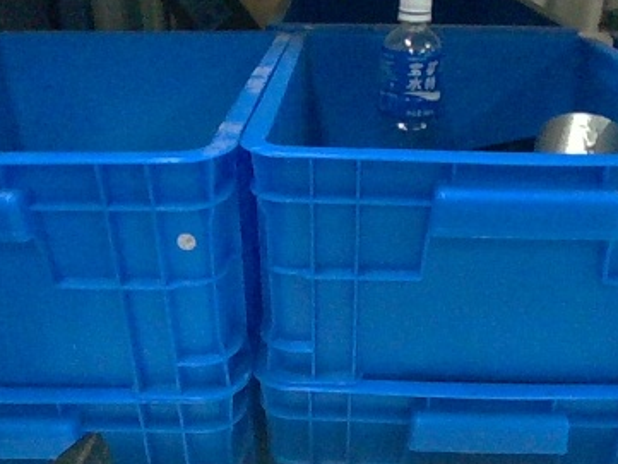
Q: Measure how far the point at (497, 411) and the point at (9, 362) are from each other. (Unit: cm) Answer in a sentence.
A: They're about 30.5 cm apart.
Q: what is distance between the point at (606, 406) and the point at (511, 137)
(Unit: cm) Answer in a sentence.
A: It comes to 40.0 cm.
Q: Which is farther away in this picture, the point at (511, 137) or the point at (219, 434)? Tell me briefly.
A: The point at (511, 137).
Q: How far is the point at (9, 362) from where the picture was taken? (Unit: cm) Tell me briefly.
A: Close to 42.0 cm.
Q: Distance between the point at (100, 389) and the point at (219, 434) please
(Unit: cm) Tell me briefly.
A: Around 8.0 cm, point to point.
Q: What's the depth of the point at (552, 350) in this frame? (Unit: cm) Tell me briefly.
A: 41.8 cm or so.
